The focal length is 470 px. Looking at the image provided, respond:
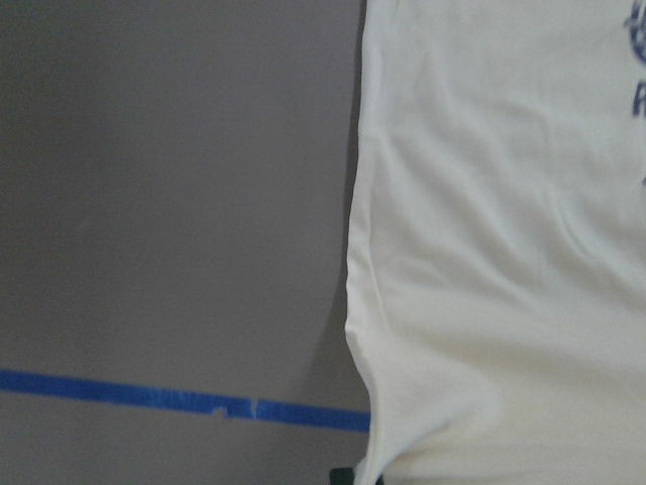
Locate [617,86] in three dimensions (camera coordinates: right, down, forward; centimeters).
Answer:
(14.5, -7.8, 23.1)

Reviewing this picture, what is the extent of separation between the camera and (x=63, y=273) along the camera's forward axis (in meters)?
0.223

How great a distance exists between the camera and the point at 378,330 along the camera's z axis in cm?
23.1

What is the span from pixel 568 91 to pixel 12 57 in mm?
263

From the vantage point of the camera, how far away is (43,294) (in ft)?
0.732

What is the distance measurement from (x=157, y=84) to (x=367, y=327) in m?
0.152

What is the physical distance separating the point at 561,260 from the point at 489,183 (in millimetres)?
54

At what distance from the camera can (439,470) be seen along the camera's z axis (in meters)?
0.219

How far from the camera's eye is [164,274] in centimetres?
22.6

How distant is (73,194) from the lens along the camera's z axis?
22.0cm

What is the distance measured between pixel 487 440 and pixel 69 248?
8.61 inches

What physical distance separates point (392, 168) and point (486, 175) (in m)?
0.047

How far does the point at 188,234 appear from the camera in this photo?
0.737 ft

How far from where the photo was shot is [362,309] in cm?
23.1

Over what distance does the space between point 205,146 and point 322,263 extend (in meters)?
0.079

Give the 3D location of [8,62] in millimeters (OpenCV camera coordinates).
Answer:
(-144, -84, 213)

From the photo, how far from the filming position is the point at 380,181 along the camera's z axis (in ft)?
0.749

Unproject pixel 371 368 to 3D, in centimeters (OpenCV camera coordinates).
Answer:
(2.3, 5.9, 22.7)
